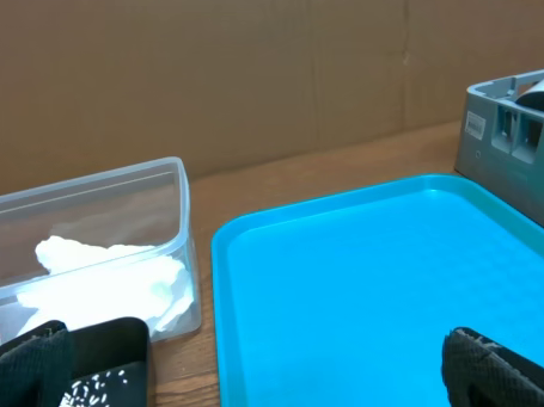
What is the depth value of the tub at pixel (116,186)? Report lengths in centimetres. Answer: About 42.3 centimetres.
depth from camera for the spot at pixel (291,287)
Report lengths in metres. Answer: About 0.359 metres.
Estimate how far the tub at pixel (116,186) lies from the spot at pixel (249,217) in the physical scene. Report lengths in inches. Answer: About 6.0 inches.
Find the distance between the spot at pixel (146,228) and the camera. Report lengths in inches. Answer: About 17.9 inches.
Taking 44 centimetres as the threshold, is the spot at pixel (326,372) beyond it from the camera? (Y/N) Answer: N.
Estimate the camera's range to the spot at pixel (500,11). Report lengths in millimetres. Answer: About 589 millimetres.
